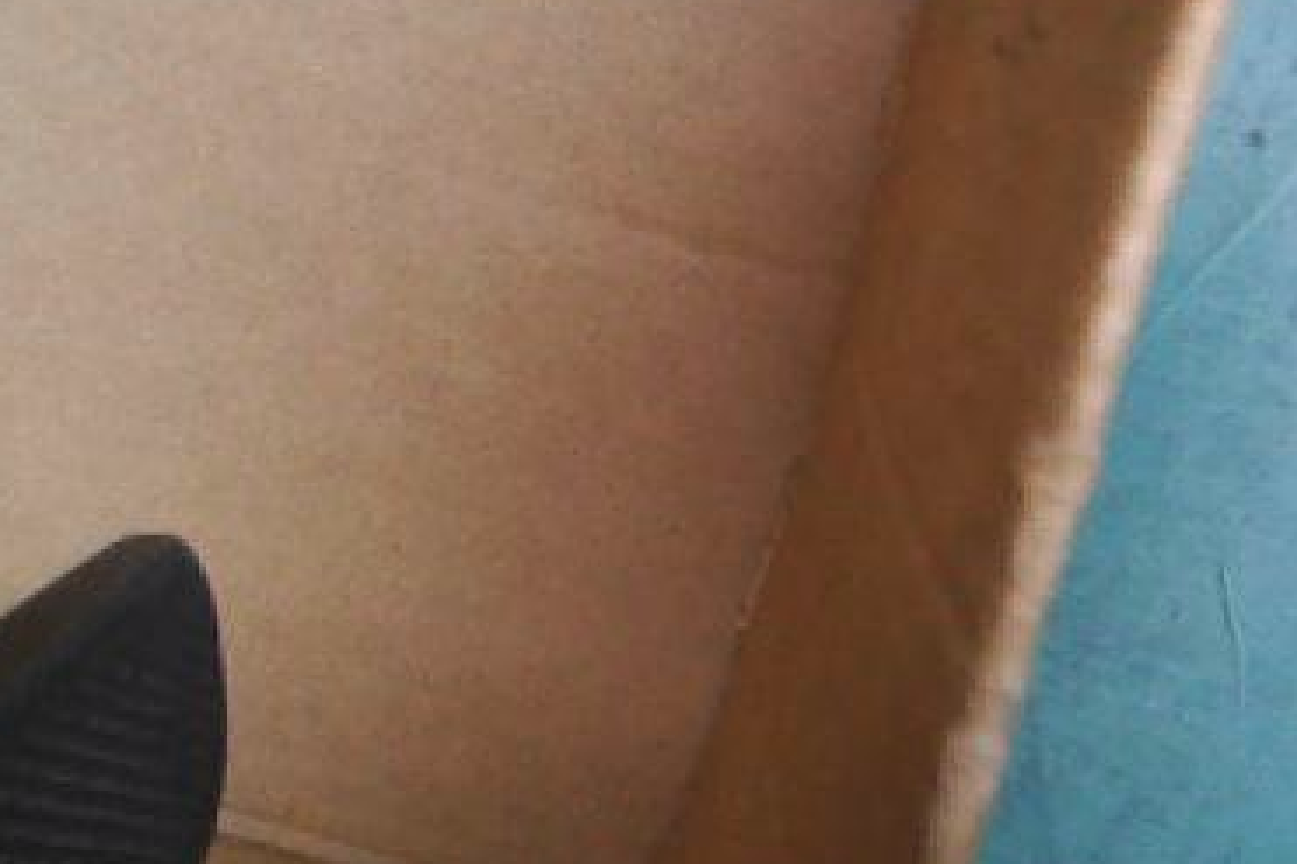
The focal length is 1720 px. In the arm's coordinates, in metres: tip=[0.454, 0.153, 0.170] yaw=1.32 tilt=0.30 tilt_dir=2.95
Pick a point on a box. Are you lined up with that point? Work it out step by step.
Box: at (319, 96)
Spot straight below the gripper: (816, 479)
Gap right in the picture ≈ -0.058 m
Gap up in the picture ≈ 0.039 m
Picture right, in the arm's axes = (cos(yaw), sin(yaw)) = (cos(1.32), sin(1.32)) = (0.248, 0.969)
Picture up, in the arm's axes = (-sin(yaw), cos(yaw)) = (-0.969, 0.248)
Move = gap right · picture right + gap up · picture up = -0.058 · (0.248, 0.969) + 0.039 · (-0.969, 0.248) = (-0.052, -0.047) m
Goal = tip + move = (0.454, 0.153) + (-0.052, -0.047) = (0.402, 0.106) m
Distance to move = √((-0.052)² + (-0.047)²) = 0.070 m
Lined up (within 0.02 m)? 0.070 ≥ 0.02, so no
